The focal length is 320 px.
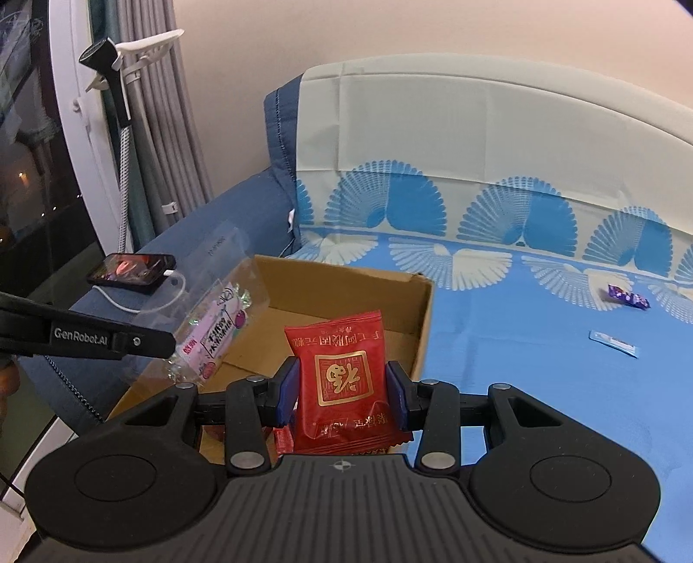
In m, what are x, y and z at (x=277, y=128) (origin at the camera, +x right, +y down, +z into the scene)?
(-0.153, -0.364, 0.644)

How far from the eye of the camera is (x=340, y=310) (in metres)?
0.479

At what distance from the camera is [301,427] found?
4.68 inches

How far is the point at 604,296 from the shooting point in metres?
0.479

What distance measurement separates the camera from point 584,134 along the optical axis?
0.449 m

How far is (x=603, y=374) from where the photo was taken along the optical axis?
1.177 ft

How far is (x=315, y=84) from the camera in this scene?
582mm

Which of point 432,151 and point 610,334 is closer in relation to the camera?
point 610,334

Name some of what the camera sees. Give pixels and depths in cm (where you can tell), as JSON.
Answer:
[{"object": "red snack packet", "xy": [344, 381], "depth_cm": 12.6}, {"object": "fan-patterned blue cover", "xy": [520, 368], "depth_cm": 40.9}, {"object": "purple candy", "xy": [628, 297]}, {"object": "small blue sachet", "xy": [613, 342], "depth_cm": 39.2}]

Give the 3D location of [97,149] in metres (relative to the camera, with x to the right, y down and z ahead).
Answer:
(-0.844, -0.488, 0.779)

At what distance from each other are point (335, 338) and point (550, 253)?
638 millimetres

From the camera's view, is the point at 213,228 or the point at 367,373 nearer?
the point at 367,373

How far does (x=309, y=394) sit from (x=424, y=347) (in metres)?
0.217

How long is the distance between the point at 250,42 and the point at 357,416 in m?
0.975

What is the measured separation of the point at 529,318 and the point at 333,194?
462mm

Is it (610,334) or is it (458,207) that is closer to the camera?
(610,334)

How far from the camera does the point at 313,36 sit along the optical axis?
24.89 inches

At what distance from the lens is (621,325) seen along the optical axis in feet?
1.366
